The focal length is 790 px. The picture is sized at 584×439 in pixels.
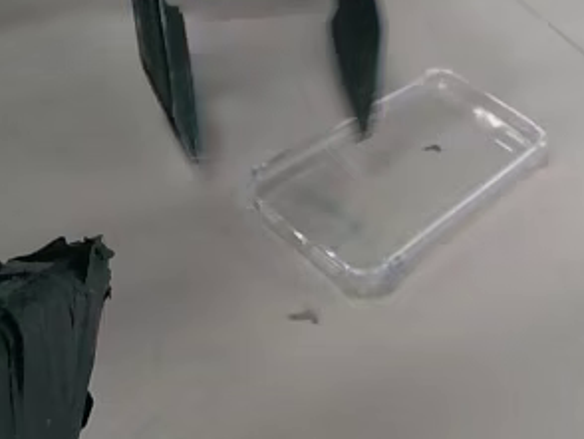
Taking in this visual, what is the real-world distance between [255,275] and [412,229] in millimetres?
60

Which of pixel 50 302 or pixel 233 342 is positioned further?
pixel 233 342

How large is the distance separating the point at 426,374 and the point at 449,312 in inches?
1.04

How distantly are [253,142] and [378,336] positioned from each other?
0.306 ft

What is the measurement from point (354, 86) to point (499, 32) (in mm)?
133

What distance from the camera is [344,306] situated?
0.806 ft

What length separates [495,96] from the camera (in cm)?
33.8

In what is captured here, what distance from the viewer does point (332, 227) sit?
0.269 meters

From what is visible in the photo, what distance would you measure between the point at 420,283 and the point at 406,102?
0.096 metres

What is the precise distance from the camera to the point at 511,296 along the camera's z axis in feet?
0.847

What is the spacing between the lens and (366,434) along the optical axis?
0.214 m

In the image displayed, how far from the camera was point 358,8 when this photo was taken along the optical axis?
277 millimetres

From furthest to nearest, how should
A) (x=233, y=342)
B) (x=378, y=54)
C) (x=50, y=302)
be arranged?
(x=378, y=54)
(x=233, y=342)
(x=50, y=302)

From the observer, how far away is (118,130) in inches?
11.24

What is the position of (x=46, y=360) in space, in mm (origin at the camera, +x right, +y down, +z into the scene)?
(-26, 15, 81)

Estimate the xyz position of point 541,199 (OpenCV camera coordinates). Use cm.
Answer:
(9.3, -0.8, 29.4)

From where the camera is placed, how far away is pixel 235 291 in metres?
0.243

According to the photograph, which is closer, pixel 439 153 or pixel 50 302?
pixel 50 302

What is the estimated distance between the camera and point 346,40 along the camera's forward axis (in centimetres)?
27.9

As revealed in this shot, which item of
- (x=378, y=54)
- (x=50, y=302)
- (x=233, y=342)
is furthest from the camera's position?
(x=378, y=54)

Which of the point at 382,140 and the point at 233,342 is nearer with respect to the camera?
the point at 233,342

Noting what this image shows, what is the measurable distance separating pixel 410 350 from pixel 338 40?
0.374 ft

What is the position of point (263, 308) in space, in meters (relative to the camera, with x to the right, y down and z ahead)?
(-0.009, 0.027, 0.241)
